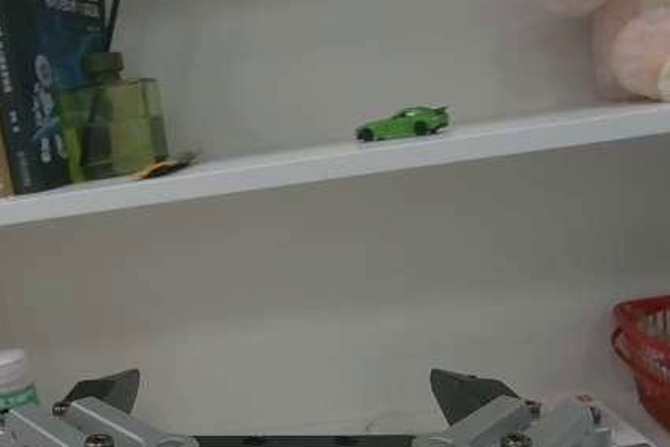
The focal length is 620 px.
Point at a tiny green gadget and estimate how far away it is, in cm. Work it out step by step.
Location: (403, 124)
Endpoints: (356, 129), (449, 117)
Span in the image = √((449 − 356)² + (129 − 117)²) = 94 px
Physical span ≈ 8.1 cm
Distance = focal length × physical span ÷ span in the image = 620 × 8.1 ÷ 94 = 53.4 cm
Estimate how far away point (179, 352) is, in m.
0.770
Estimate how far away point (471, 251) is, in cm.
72.2
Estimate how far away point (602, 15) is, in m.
0.586
